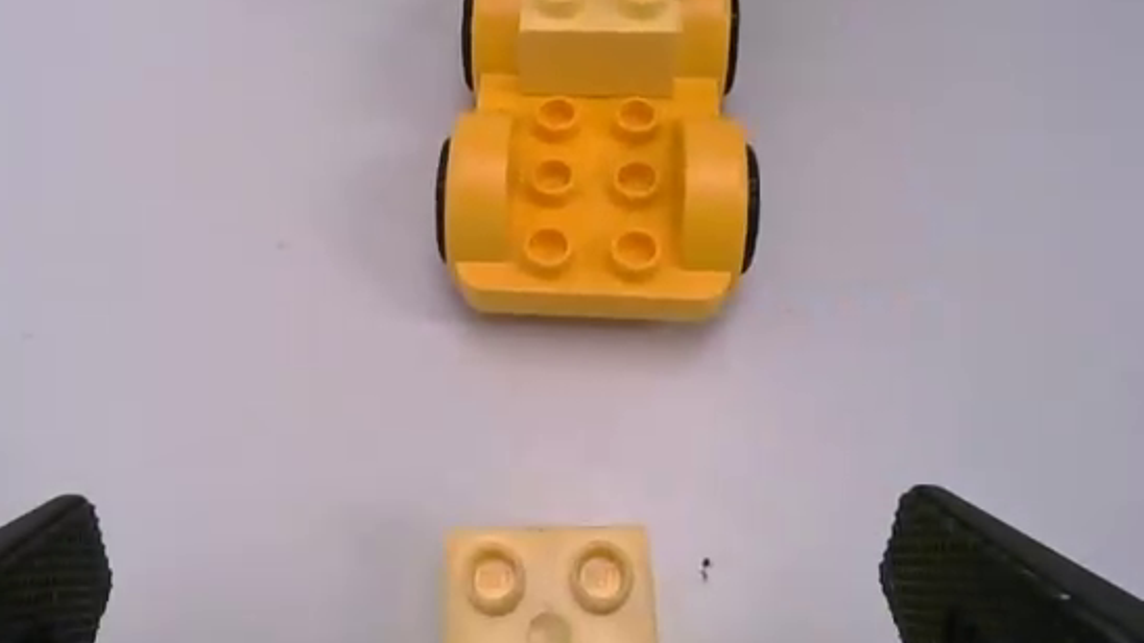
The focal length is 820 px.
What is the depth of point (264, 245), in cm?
18.5
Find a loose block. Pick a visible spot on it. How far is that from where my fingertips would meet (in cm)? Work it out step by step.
Where the fingertips would meet: pixel (498, 537), depth ≈ 9.5 cm
Loose block: pixel (552, 629), depth ≈ 11.9 cm
Forward = object depth - fingertip depth = 11.9 - 9.5 = 2.4 cm
Right of the fingertips ≈ 0.8 cm
Down from the fingertips ≈ 2.2 cm
Total distance = √(forward² + right² + down²) = √(2.4² + 0.8² + 2.2²) = 3.4 cm
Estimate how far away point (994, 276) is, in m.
0.168
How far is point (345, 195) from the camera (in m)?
0.191
